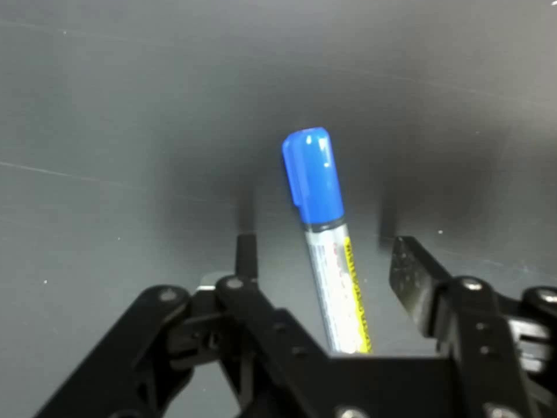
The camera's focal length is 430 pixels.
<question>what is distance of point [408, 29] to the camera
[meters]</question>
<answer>0.169 m.</answer>
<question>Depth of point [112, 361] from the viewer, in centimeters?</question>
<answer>8.8 cm.</answer>
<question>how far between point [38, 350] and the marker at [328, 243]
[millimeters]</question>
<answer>155 mm.</answer>
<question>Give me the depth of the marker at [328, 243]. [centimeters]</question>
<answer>17.5 cm.</answer>
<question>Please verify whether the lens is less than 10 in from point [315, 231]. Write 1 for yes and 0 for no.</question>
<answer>1</answer>
